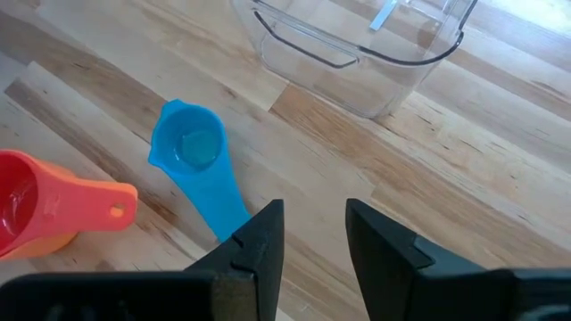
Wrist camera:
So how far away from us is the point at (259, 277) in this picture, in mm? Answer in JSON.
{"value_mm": 60}
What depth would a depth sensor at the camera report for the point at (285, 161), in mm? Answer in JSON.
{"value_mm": 258}
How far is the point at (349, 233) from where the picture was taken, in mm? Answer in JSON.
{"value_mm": 99}
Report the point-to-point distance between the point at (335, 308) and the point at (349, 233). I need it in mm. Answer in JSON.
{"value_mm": 155}
